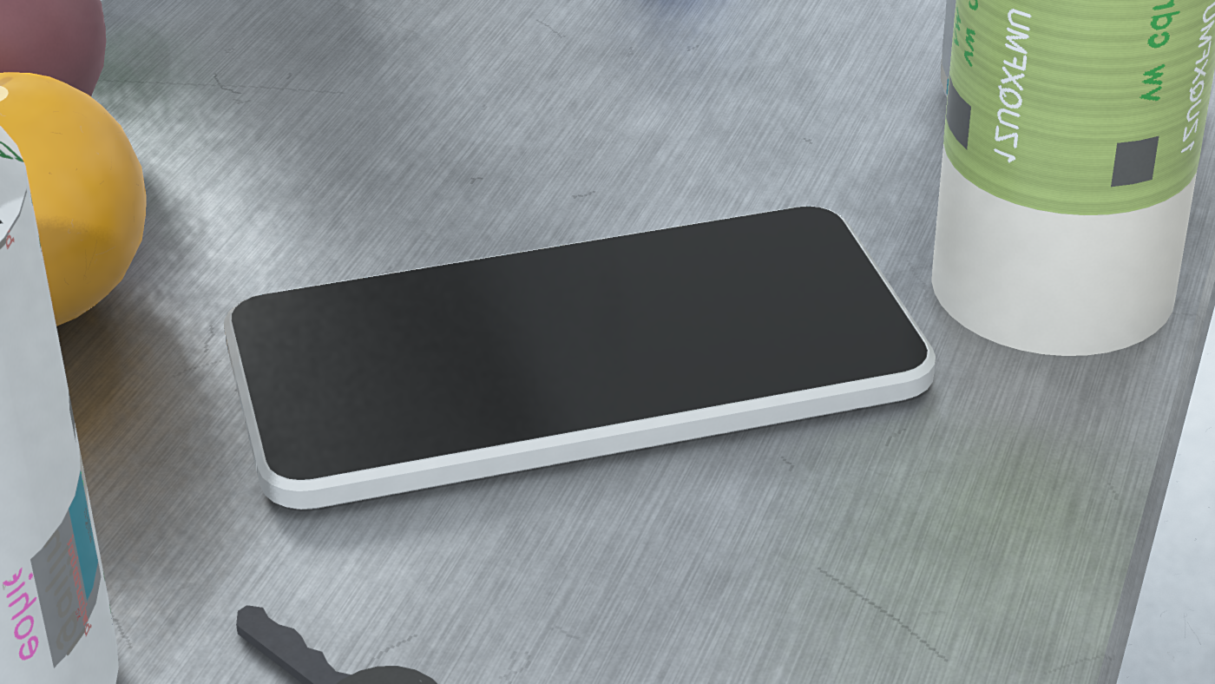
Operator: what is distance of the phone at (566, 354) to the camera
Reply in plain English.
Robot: I'd say 52.6 cm.
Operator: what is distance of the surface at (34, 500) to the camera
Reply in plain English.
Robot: I'd say 39.4 cm.
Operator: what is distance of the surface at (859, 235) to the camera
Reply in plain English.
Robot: I'd say 58.0 cm.
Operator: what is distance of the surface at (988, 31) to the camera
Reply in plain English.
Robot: I'd say 50.1 cm.
